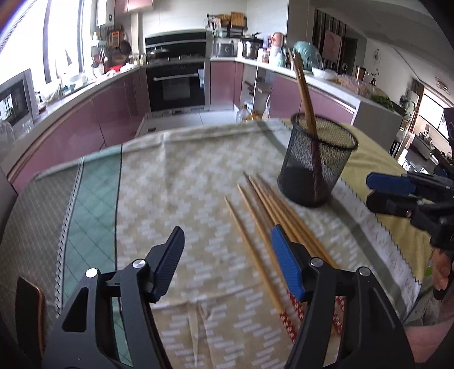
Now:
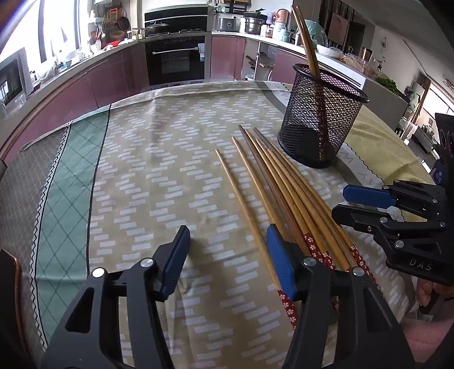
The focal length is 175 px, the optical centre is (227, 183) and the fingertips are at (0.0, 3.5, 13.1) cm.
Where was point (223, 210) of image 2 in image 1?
[233, 252]
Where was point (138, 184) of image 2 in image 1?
[158, 230]
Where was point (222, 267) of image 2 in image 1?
[234, 298]
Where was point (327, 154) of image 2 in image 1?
[321, 196]
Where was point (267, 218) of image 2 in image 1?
[269, 257]
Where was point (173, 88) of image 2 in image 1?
[180, 132]
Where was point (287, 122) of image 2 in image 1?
[285, 165]
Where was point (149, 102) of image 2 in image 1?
[158, 145]
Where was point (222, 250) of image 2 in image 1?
[233, 284]
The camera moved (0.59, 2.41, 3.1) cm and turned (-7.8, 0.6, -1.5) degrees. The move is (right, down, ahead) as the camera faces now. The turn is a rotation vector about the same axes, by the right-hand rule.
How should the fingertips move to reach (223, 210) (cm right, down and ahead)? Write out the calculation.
Match in image 1: (233, 252)
Lens distortion: too large to triangulate
Depth ≈ 14.1 cm
Right of the camera = (x - centre x) * depth / focal length = (223 - 227) * 14.1 / 175 = -0.3 cm
Down from the camera = (y - centre y) * depth / focal length = (210 - 183) * 14.1 / 175 = 2.2 cm
Offset = (right, down, depth) - fingertips = (-0.3, 2.2, 14.1) - (0.0, 3.5, 13.1) = (-0.3, -1.3, 1.0) cm
Between the fingers? maybe
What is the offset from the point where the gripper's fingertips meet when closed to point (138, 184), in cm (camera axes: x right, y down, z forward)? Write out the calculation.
Match in image 1: (158, 230)
Lens distortion: too large to triangulate
Depth ≈ 14.9 cm
Right of the camera ≈ -8.4 cm
Down from the camera ≈ 0.1 cm
Offset = (right, down, depth) - fingertips = (-8.4, 0.1, 14.9) - (0.0, 3.5, 13.1) = (-8.4, -3.4, 1.8) cm
Between the fingers? no
